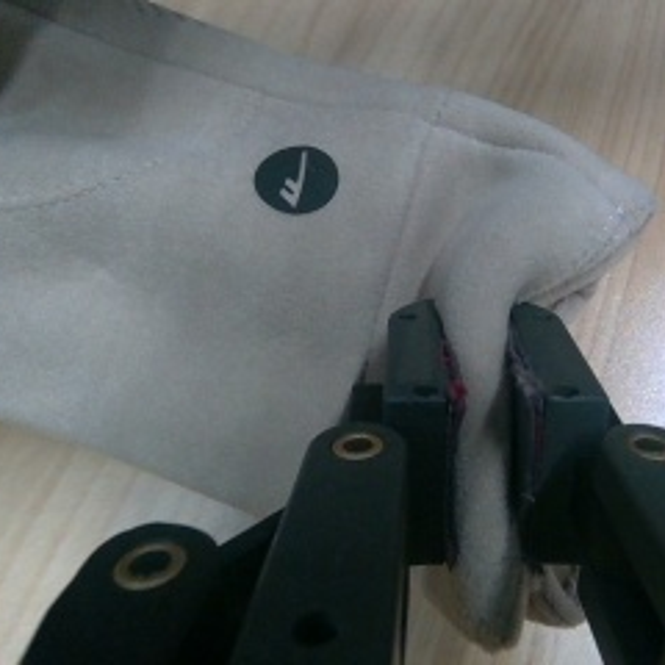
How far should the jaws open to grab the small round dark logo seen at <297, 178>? Maybe 19mm.
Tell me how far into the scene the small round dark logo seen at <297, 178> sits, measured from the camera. It's about 143mm away.
